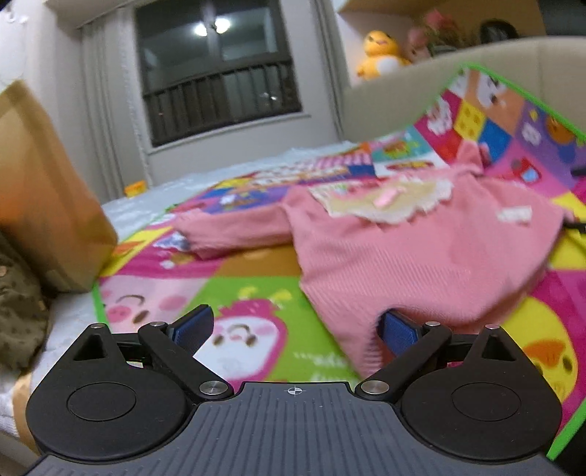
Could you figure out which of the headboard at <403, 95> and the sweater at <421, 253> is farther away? headboard
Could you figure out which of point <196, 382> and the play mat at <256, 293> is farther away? play mat at <256, 293>
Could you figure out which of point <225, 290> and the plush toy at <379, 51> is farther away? plush toy at <379, 51>
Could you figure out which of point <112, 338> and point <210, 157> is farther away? point <210, 157>
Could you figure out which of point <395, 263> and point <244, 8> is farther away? point <244, 8>
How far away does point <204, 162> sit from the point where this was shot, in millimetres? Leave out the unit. 2206
